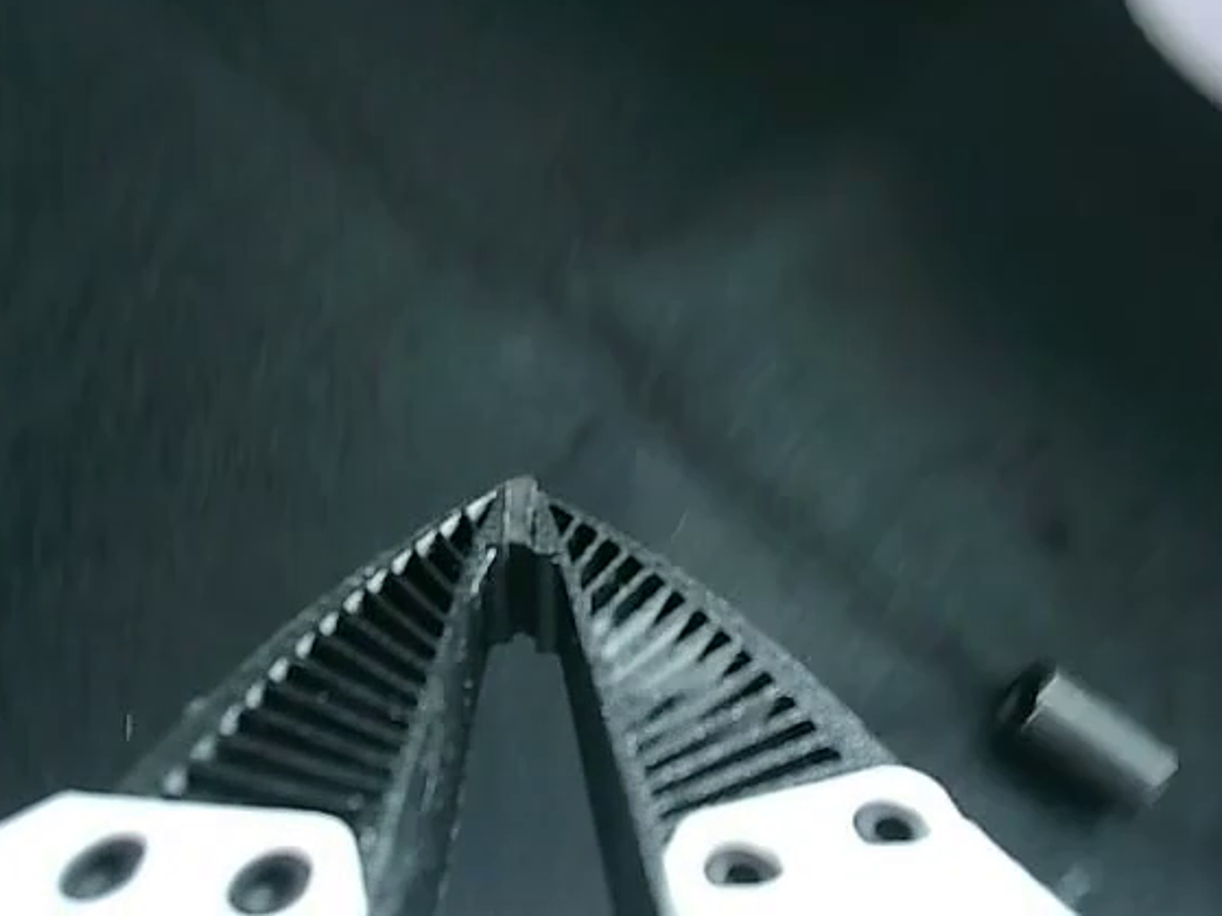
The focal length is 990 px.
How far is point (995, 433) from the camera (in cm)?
27.6
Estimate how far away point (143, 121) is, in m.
0.235
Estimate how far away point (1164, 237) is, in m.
0.348
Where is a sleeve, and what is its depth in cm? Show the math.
Position in the image: (1085, 737)
Edge pixels: (1060, 776), (1110, 701)
Size in pixels = sqrt((1110 - 1060)^2 + (776 - 701)^2) = 90 px
Physical size: about 2.0 cm
Depth = focal length * physical size / size in pixels = 990 * 2.0 / 90 = 22.0 cm
